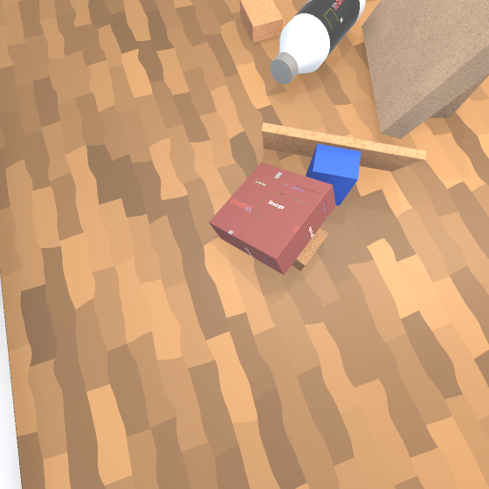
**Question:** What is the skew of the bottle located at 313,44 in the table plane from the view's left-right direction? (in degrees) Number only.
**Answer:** 55

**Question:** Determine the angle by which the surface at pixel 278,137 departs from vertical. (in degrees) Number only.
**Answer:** 22

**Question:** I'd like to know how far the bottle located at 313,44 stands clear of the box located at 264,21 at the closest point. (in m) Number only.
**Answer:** 0.021

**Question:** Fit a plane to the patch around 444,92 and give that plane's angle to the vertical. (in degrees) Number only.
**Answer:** 0

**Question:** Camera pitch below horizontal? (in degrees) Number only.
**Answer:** 72

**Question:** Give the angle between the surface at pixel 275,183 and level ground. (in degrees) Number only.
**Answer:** 25

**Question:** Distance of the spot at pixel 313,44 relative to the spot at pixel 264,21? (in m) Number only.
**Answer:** 0.093

